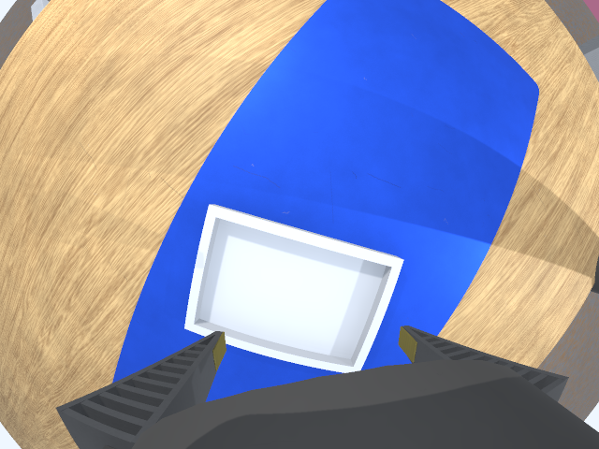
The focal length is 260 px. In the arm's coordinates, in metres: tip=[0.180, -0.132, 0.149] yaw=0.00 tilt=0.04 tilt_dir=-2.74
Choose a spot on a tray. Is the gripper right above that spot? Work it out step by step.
Tray: at (288, 291)
Going straight down, the gripper lands at: (309, 290)
Gap right in the picture ≈ -0.016 m
Gap up in the picture ≈ 0.000 m
Picture right, in the arm's axes = (cos(yaw), sin(yaw)) = (cos(0.00), sin(0.00)) = (1.000, 0.000)
Picture up, in the arm's axes = (-sin(yaw), cos(yaw)) = (0.000, 1.000)
Move = gap right × picture right + gap up × picture up = -0.016 × (1.000, 0.000) + 0.000 × (0.000, 1.000) = (-0.016, 0.000) m
New position = tip + move = (0.180, -0.132) + (-0.016, 0.000) = (0.164, -0.132) m
Distance to move = √((-0.016)² + 0.000²) = 0.016 m
Lined up (within 0.02 m)? 0.016 < 0.02, so yes
